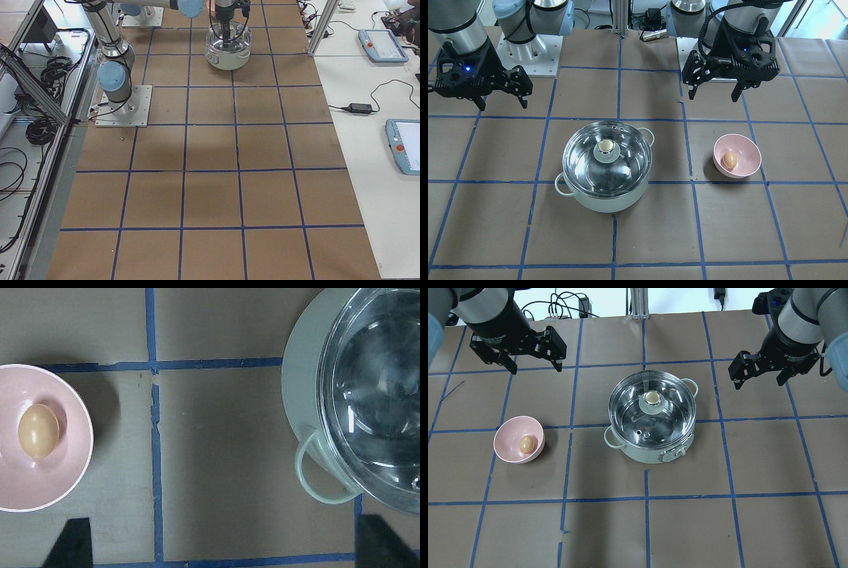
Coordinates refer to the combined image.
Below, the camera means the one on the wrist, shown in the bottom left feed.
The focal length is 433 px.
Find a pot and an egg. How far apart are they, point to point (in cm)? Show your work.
Pot: pixel (306, 361), depth: about 40.9 cm
Egg: pixel (37, 431), depth: about 46.3 cm
Offset across the image: about 28.2 cm
Depth offset = 46.3 - 40.9 = 5.4 cm
Straight-line distance = sqrt(offset across the image^2 + depth offset^2) = sqrt(28.2^2 + 5.4^2) = 28.7 cm
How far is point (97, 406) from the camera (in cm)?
50.2
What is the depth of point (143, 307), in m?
0.496
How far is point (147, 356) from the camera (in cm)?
50.0
